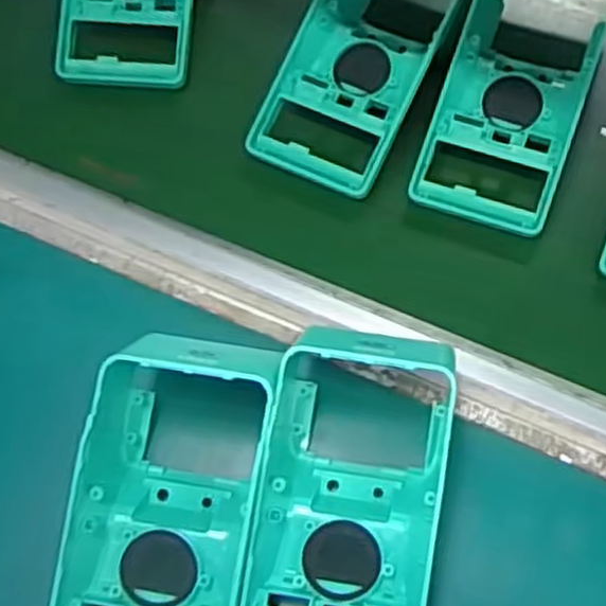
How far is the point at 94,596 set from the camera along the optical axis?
36.6cm

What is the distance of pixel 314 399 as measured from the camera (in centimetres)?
41.0

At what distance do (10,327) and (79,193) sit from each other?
0.299ft

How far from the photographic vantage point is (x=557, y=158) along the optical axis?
0.459 metres

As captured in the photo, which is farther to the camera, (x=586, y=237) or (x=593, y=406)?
(x=586, y=237)

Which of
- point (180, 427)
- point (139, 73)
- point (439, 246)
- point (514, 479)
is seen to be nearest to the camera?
point (514, 479)

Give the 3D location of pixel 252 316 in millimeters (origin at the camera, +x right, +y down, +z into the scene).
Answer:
(-27, 8, 449)

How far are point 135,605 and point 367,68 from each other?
0.333 metres

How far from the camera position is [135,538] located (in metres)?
0.376

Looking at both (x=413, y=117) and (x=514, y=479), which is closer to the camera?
(x=514, y=479)

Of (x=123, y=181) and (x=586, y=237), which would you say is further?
(x=123, y=181)

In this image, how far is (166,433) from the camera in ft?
1.381

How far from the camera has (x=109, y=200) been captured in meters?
0.496

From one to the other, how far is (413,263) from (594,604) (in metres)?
0.214

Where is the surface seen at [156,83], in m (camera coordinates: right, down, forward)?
(-0.090, -0.136, 0.527)

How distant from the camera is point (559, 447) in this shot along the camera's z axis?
39.7 cm

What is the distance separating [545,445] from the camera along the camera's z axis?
0.398 m

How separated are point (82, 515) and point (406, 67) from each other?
0.316 metres

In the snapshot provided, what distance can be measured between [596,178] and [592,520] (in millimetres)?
214

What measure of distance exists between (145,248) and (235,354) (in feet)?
0.377

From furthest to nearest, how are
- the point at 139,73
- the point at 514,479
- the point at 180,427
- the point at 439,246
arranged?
the point at 139,73, the point at 439,246, the point at 180,427, the point at 514,479

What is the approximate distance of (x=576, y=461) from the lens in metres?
0.393

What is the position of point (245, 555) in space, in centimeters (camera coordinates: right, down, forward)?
(-2.5, 11.0, 34.9)
